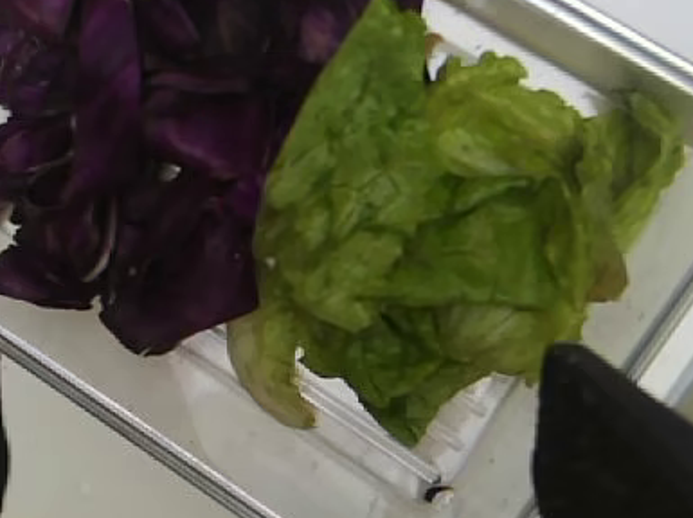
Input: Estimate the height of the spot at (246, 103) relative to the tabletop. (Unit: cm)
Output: About 1.7 centimetres.
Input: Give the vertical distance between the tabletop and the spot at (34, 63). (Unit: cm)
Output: About 1.8 centimetres.
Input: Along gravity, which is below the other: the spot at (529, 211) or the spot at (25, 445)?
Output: The spot at (25, 445).
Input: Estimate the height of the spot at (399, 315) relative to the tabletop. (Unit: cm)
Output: About 2.4 centimetres.
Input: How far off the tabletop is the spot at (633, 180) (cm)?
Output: About 1.9 centimetres.
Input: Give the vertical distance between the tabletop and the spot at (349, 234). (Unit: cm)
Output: About 4.0 centimetres.
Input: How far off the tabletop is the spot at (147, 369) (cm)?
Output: About 0.0 centimetres.
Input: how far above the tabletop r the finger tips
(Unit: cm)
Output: About 12.5 centimetres.
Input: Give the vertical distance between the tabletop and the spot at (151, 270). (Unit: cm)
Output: About 2.4 centimetres.
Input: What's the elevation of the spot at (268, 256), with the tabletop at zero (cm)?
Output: About 3.4 centimetres.
